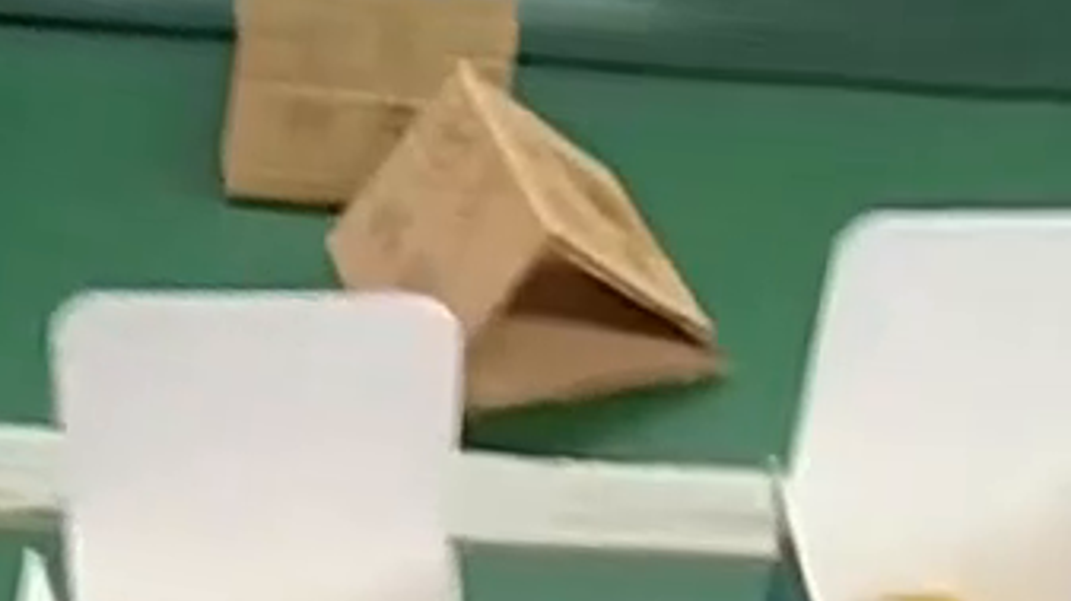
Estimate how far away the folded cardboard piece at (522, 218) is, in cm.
67.8
